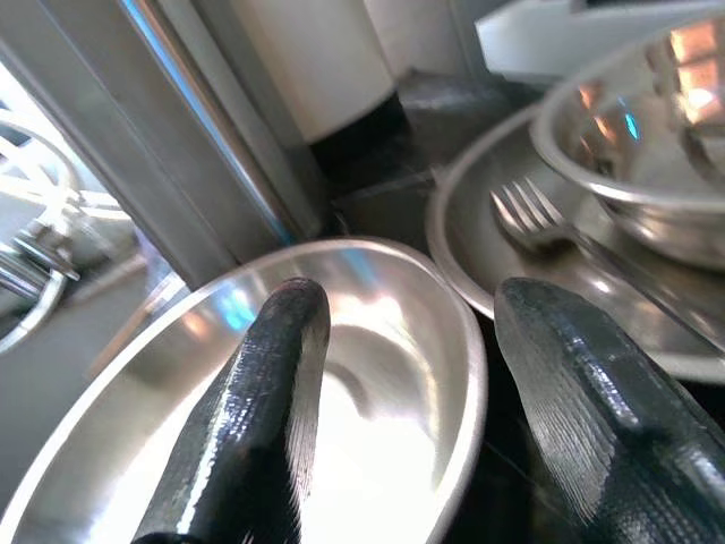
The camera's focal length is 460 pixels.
Q: is point (87, 101) more distant from the lens than point (381, 181)
A: No
Q: Given point (470, 247) and point (445, 23), return the one closer to the camera. Tell me briefly.
A: That would be point (470, 247).
Q: How long would a straight line from point (87, 101) to point (690, 289) be? (Unit: cm) Tell me briefly.
A: 28.1 cm or so.
Q: distance camera point (527, 224)
(Unit: cm) Tell me briefly.
A: Roughly 20.5 cm.
